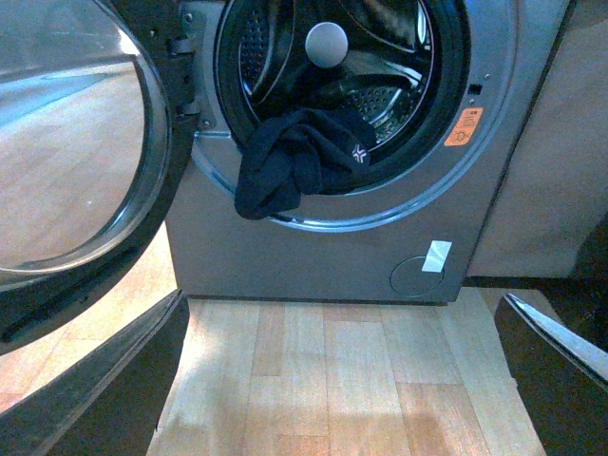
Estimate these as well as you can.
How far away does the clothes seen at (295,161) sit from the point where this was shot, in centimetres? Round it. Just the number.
62
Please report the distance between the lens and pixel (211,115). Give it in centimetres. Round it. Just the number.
61
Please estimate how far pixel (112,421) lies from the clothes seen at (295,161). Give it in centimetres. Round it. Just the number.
57
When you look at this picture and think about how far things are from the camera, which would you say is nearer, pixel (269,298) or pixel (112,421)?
pixel (112,421)
